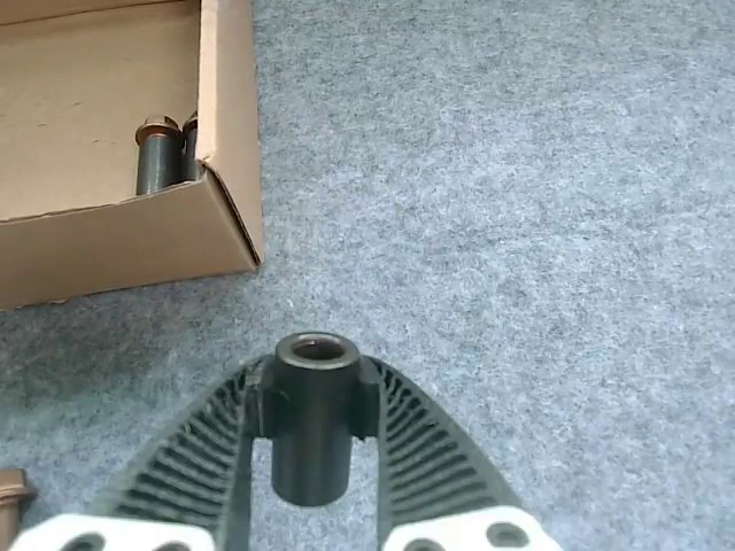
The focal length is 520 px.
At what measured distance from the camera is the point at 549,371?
0.606ft

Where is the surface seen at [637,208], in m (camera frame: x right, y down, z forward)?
(0.109, -0.028, 0.215)

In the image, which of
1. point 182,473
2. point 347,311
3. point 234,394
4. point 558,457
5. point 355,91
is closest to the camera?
point 182,473

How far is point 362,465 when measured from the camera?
0.175 meters

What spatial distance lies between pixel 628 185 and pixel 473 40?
0.369 ft

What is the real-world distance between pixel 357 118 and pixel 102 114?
0.126 meters

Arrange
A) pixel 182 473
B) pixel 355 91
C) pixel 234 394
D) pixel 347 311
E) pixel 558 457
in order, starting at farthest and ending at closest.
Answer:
pixel 355 91, pixel 347 311, pixel 558 457, pixel 234 394, pixel 182 473

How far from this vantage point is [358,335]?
197mm

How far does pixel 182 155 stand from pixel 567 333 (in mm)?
175

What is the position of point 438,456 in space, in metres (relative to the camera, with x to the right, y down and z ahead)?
(0.011, 0.033, 0.094)

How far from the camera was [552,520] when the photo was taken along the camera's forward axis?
0.162 meters

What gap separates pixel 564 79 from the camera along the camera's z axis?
25.4 centimetres

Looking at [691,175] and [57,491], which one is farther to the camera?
[691,175]

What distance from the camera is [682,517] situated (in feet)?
0.523

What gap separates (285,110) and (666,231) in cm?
17.7

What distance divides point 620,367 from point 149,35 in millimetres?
281

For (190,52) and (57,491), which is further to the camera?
(190,52)

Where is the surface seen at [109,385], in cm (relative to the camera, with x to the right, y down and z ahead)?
(-10.1, 4.1, 19.7)

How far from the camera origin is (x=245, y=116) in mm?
217

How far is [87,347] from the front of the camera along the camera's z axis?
20.5cm

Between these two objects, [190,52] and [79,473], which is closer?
[79,473]

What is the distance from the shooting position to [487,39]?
270 mm
